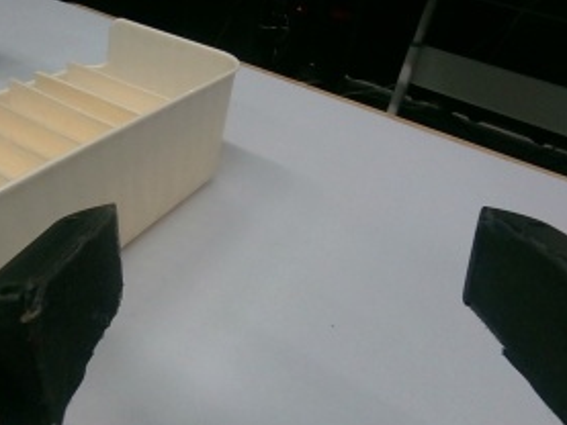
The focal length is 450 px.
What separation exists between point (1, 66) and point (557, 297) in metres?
0.51

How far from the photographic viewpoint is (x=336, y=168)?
39.3cm

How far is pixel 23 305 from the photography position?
0.06 meters

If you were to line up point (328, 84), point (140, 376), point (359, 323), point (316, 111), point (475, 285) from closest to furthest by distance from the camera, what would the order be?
point (475, 285)
point (140, 376)
point (359, 323)
point (316, 111)
point (328, 84)

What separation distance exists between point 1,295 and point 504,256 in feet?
0.27

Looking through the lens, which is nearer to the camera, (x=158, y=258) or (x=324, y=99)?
(x=158, y=258)

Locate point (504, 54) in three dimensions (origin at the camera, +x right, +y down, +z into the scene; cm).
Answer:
(79.1, -57.2, 165.5)

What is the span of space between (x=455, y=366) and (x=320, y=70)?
189.5cm

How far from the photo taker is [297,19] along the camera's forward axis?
1912 mm

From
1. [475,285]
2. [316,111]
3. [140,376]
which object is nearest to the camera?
[475,285]

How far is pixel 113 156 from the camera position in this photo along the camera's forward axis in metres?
0.21

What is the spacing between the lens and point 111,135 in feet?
0.67

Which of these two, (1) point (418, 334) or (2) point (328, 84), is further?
(2) point (328, 84)

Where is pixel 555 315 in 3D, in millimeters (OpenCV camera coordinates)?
(43, 16, 73)

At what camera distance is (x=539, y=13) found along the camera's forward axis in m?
1.55

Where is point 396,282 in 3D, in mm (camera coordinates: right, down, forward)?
(72, 46, 295)

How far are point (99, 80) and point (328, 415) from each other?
0.27 m

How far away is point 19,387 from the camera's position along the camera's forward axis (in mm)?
61

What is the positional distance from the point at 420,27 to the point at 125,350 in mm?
1636

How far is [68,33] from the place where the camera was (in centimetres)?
53.1

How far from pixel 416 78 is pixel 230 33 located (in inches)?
32.30

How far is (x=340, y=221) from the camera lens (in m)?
0.34

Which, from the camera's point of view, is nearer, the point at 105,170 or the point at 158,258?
the point at 105,170
